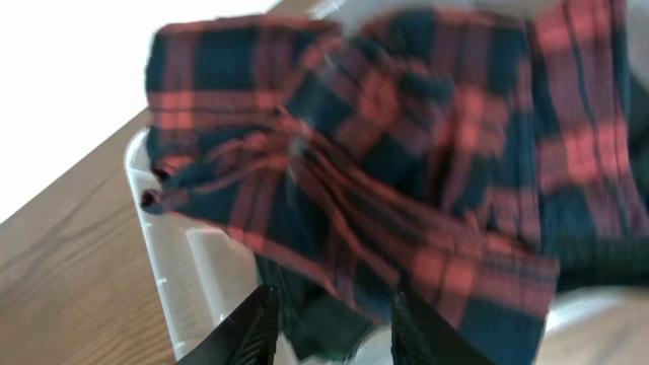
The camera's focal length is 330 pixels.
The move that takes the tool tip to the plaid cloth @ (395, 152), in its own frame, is 1.5 inches to the right, 0.3 inches up and 3.8 inches forward.
